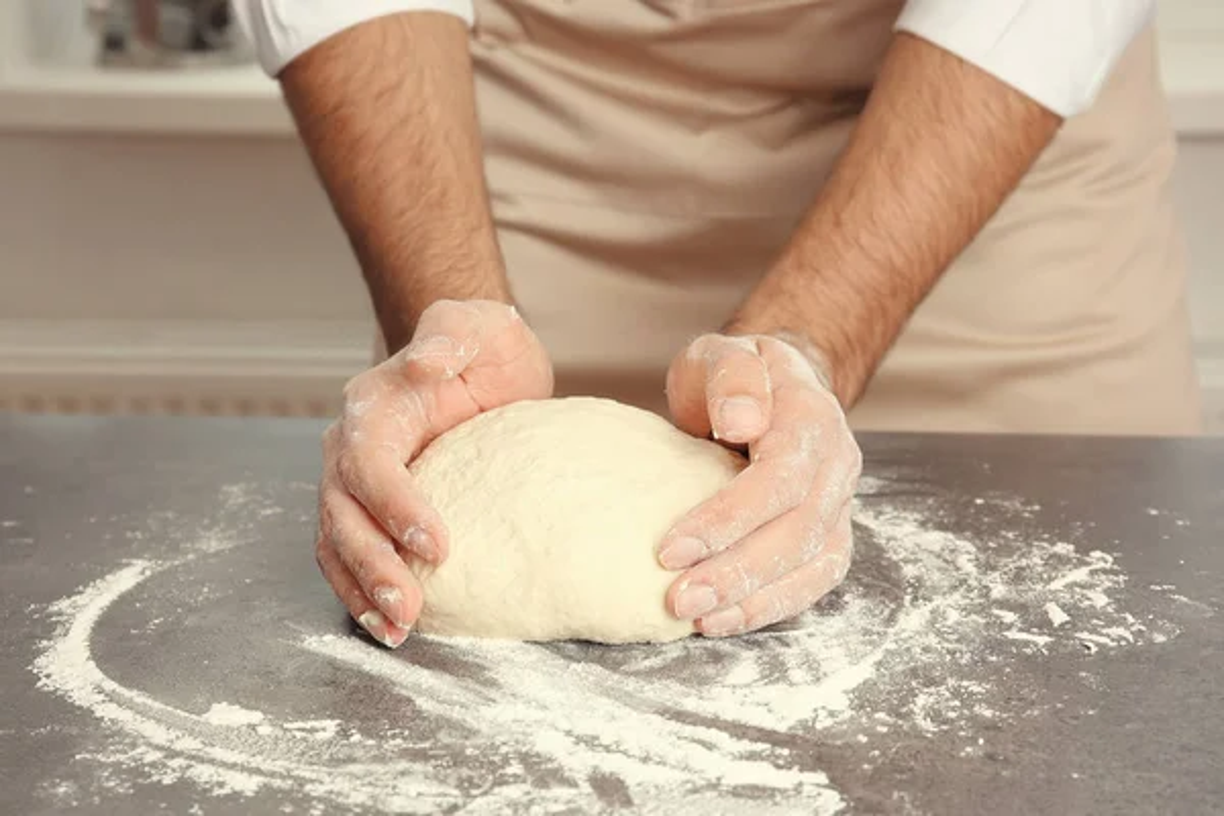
- What depth would a depth sensor at the camera report for the ball of dough at (562, 521)?
- The camera is 1.36 m from the ball of dough at (562, 521).
- What depth would a depth sensor at the camera report for pixel (37, 604)?
- The camera is 1.38 m from pixel (37, 604).
- What depth would a depth sensor at the camera report for pixel (92, 455)?
- The camera is 1.66 m from pixel (92, 455).
- What depth would a depth sensor at the camera report for pixel (1078, 209)?
- The camera is 1.89 m from pixel (1078, 209).
- What depth would a depth sensor at the camera report for pixel (635, 664)?
- The camera is 1.31 m from pixel (635, 664).
- How far is pixel (635, 664) from the ball of dough at (562, 521)?
- They're about 0.10 m apart.
- Report the point-to-point distance between pixel (37, 604) and pixel (92, 455).
- About 0.30 m.
